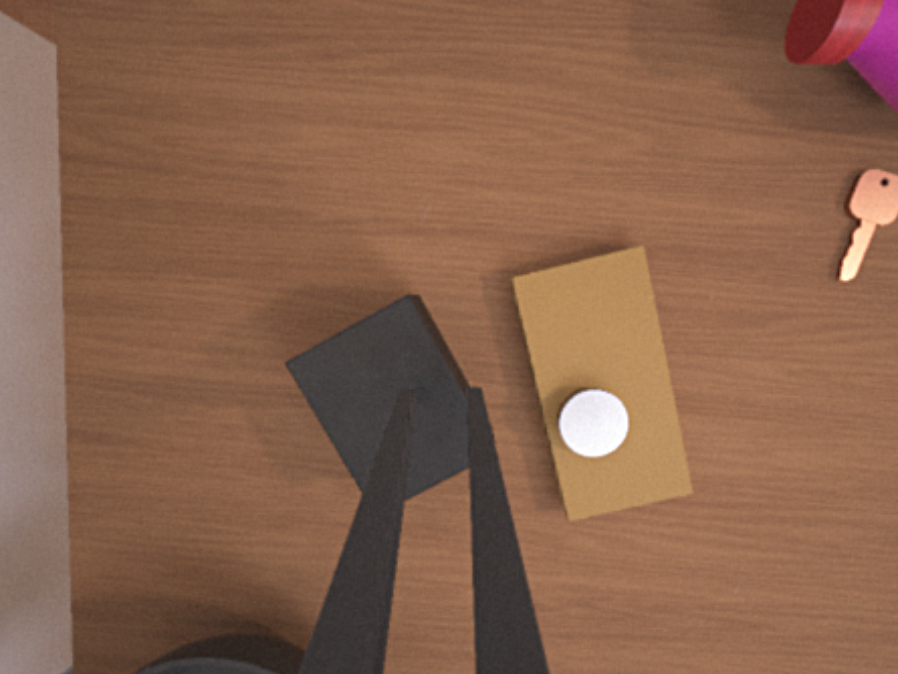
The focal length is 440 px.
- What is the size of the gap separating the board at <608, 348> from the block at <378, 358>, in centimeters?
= 2.4
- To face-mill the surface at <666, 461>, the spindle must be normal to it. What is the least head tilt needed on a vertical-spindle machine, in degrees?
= 0
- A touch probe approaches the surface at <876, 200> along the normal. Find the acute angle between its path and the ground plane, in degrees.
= 90
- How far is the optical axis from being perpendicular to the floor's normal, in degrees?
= 84
